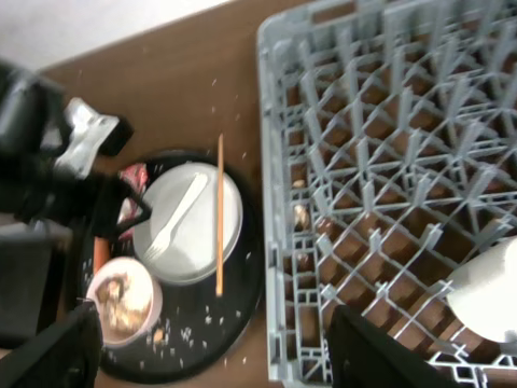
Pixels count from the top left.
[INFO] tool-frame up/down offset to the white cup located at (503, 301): 13.2 centimetres down
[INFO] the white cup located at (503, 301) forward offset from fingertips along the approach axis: 15.8 centimetres
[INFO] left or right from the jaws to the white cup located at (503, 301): right
